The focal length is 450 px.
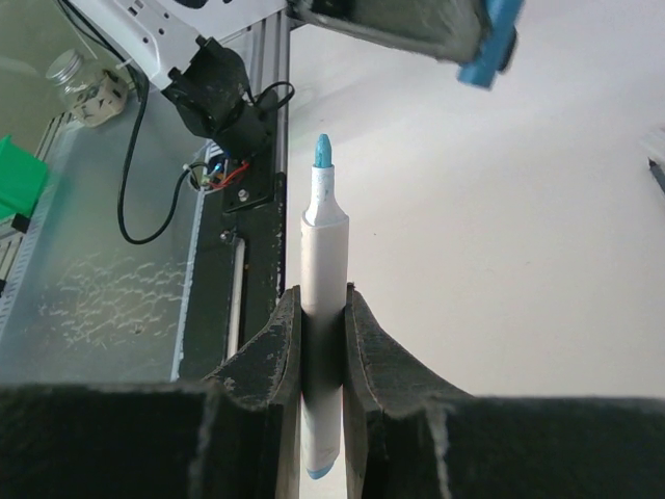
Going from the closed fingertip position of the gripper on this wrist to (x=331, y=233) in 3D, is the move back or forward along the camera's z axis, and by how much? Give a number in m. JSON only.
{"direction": "back", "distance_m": 0.038}

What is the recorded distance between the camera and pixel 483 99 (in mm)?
474

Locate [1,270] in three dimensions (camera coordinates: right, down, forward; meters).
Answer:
(-0.543, 0.035, 0.724)

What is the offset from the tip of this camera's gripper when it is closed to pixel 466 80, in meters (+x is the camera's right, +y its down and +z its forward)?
(0.049, -0.076, 0.006)

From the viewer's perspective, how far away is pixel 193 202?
0.594 meters

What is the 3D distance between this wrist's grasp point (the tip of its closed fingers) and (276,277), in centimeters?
32.9

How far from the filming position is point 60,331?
580 mm

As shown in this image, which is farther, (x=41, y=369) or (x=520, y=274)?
(x=41, y=369)

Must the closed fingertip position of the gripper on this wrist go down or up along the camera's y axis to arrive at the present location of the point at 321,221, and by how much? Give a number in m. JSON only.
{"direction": "up", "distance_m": 0.024}

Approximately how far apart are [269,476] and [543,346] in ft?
1.057

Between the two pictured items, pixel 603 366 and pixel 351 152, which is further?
pixel 351 152

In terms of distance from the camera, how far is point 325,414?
0.127m

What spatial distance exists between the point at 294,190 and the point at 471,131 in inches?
8.09

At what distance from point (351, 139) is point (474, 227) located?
196 mm

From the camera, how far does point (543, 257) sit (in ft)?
1.199

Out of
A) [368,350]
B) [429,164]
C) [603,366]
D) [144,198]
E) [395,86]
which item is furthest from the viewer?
[144,198]

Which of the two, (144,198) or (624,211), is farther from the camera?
(144,198)

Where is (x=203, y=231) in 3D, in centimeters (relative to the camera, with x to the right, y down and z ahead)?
(-16.1, -2.3, 55.6)

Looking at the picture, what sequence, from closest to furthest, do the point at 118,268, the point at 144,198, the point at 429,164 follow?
1. the point at 429,164
2. the point at 118,268
3. the point at 144,198

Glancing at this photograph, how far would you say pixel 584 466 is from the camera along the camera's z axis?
0.103ft

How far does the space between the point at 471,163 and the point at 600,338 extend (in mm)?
199

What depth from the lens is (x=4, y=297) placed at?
2.230 ft

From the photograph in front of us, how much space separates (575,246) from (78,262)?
0.629 metres

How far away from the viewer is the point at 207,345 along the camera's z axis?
0.464 metres

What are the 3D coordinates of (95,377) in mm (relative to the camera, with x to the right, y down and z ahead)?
(-274, 148, 512)

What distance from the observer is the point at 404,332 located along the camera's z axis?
38.4cm

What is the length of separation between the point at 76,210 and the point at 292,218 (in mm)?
424
